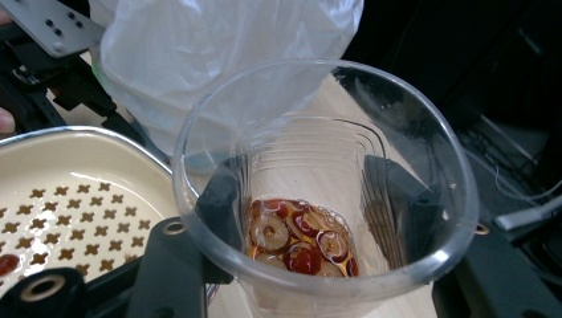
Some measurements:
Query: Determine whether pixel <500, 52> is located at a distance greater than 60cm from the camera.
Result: yes
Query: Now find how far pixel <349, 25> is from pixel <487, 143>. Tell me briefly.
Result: The distance separating pixel <487, 143> and pixel <349, 25> is roughly 218.9cm.
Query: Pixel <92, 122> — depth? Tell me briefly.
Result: The photo places pixel <92, 122> at a depth of 32.8cm.
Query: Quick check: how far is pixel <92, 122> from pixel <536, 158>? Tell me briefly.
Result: distance from pixel <92, 122> to pixel <536, 158> is roughly 236.8cm
